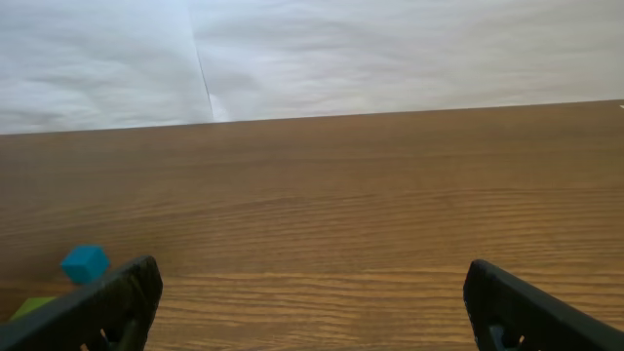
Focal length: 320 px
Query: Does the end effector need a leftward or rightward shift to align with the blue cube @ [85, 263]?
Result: Left.
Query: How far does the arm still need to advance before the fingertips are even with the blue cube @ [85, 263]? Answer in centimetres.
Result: Around 12.8 centimetres.
